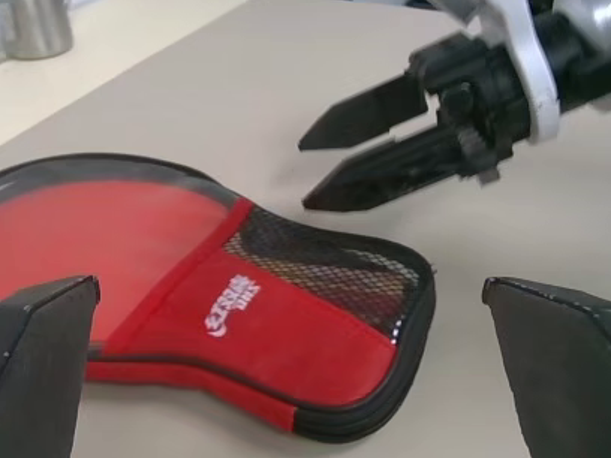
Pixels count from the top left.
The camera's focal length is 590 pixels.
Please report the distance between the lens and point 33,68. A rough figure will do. 0.65 meters or so.
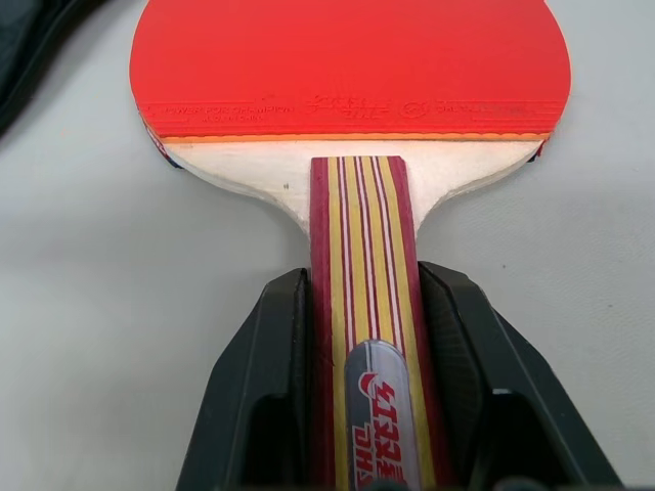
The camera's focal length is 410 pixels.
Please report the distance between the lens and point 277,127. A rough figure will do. 0.11 meters or so.
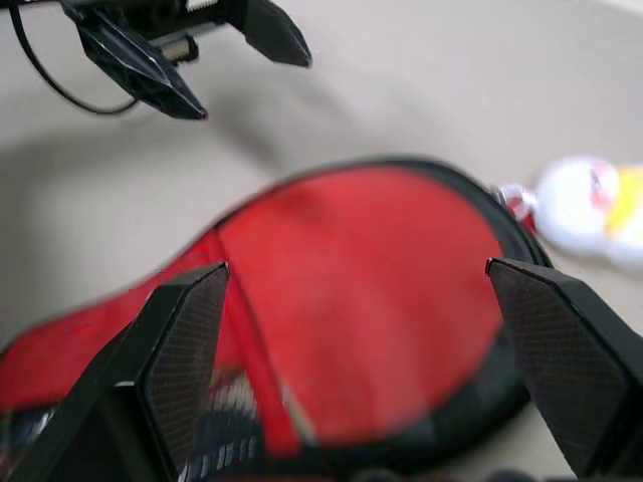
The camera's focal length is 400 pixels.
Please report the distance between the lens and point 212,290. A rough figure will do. 0.09 meters or so.
